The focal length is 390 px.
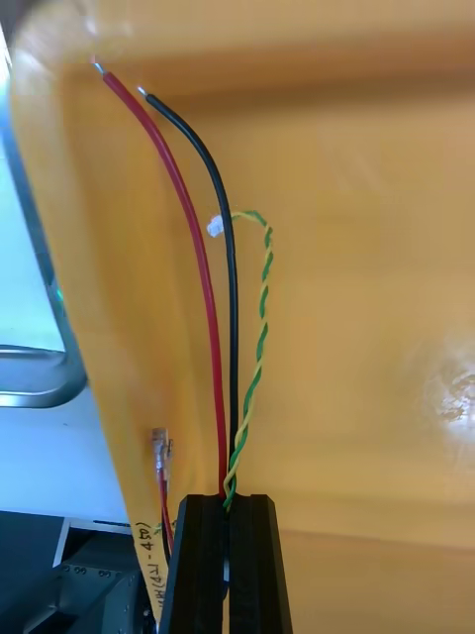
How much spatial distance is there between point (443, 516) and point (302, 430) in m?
0.108

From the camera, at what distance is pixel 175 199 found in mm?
177

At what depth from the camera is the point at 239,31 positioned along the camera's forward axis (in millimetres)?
91

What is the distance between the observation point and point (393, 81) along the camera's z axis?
0.143 m

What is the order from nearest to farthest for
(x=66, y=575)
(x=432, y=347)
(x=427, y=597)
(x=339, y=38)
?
(x=339, y=38), (x=432, y=347), (x=427, y=597), (x=66, y=575)

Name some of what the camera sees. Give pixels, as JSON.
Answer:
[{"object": "red wire", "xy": [205, 278]}, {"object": "black wire", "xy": [234, 298]}]

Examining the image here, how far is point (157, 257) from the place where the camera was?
0.598 feet

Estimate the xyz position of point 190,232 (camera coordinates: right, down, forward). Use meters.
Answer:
(-0.018, -0.039, 0.183)

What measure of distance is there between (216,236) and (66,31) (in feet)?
0.324

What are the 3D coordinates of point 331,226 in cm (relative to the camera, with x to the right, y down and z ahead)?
(4.5, -4.0, 17.2)

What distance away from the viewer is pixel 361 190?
0.163m

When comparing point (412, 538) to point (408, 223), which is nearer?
point (408, 223)

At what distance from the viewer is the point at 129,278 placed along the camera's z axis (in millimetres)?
150

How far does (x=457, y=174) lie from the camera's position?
0.155 m

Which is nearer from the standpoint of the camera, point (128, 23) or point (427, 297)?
point (128, 23)

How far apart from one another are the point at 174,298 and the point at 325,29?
0.441 ft

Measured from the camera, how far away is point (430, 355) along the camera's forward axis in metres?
0.192

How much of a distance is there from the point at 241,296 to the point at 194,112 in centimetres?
8.4
